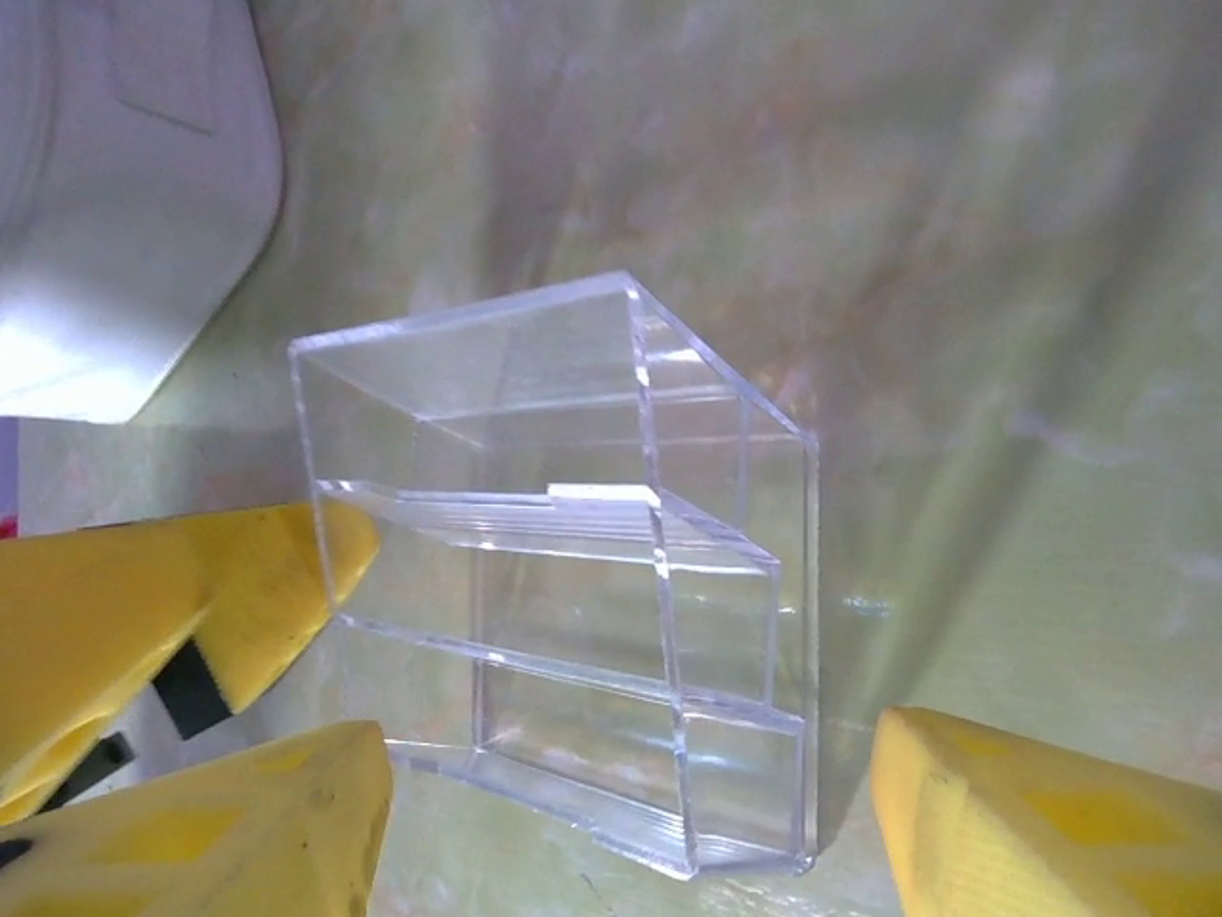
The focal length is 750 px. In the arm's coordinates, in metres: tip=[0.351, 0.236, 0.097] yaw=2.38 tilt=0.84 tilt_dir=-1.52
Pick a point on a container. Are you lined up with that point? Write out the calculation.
Container: at (113, 190)
Going straight down, the gripper lands at: (867, 661)
Error right in the picture ~ -0.237 m
Error up in the picture ~ 0.156 m
Picture right, in the arm's axes = (cos(yaw), sin(yaw)) = (cos(2.38), sin(2.38)) = (-0.724, 0.690)
Picture up, in the arm's axes = (-sin(yaw), cos(yaw)) = (-0.690, -0.724)
Move = error right * picture right + error up * picture up = -0.237 * (-0.724, 0.690) + 0.156 * (-0.690, -0.724) = (0.064, -0.276) m
Target = tip + move = (0.351, 0.236) + (0.064, -0.276) = (0.415, -0.040) m
Distance to move = sqrt(0.064**2 + (-0.276)**2) = 0.283 m
Lined up (within 0.02 m)? 0.283 >= 0.02, so no
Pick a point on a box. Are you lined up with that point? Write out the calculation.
Box: at (592, 633)
Going straight down, the gripper lands at: (867, 661)
Error right in the picture ~ -0.074 m
Error up in the picture ~ 0.002 m
Picture right, in the arm's axes = (cos(yaw), sin(yaw)) = (cos(2.38), sin(2.38)) = (-0.724, 0.690)
Picture up, in the arm's axes = (-sin(yaw), cos(yaw)) = (-0.690, -0.724)
Move = error right * picture right + error up * picture up = -0.074 * (-0.724, 0.690) + 0.002 * (-0.690, -0.724) = (0.052, -0.053) m
Target = tip + move = (0.351, 0.236) + (0.052, -0.053) = (0.403, 0.183) m
Distance to move = sqrt(0.052**2 + (-0.053)**2) = 0.074 m
Lined up (within 0.02 m)? 0.074 >= 0.02, so no
